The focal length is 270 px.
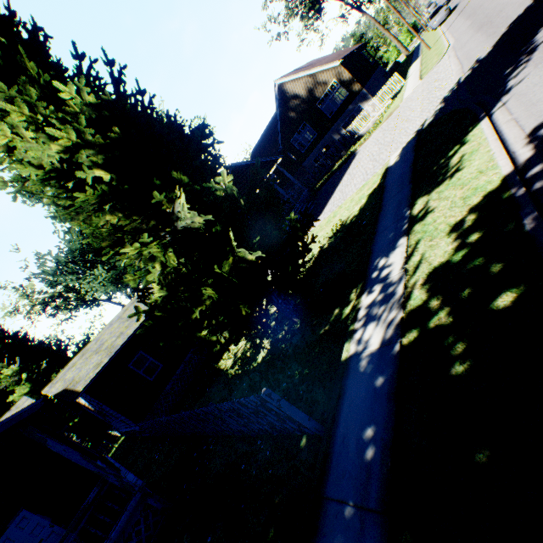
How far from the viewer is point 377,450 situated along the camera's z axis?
11.4 feet

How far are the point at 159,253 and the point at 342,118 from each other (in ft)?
99.5

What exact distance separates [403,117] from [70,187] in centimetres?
1657

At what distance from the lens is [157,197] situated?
6117 mm

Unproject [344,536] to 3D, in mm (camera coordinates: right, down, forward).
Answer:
(839, 3033, 3105)

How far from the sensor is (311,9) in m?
39.1

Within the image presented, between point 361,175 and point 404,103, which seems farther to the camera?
point 404,103

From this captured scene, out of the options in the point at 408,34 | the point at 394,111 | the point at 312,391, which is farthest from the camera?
the point at 408,34

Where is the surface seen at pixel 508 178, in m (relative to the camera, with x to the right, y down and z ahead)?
(4.12, -1.62, 4.72)

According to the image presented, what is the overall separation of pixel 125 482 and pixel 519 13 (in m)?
20.7

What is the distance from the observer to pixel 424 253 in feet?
17.5

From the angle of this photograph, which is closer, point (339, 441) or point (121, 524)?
point (339, 441)

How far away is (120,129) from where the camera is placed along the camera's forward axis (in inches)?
241

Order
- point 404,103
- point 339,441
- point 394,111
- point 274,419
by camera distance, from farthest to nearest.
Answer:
point 394,111 → point 404,103 → point 274,419 → point 339,441

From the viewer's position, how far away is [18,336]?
41.8m

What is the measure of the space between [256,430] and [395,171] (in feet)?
31.4

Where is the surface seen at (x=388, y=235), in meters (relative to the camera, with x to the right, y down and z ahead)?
(3.08, -0.95, 7.16)

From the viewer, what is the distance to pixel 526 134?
530cm

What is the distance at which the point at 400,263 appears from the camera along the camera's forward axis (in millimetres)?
5824

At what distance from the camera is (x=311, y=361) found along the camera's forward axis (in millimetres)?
6359

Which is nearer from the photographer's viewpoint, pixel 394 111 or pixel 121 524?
pixel 121 524

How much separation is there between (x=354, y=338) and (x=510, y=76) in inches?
338

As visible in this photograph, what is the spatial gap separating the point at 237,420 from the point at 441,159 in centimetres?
849
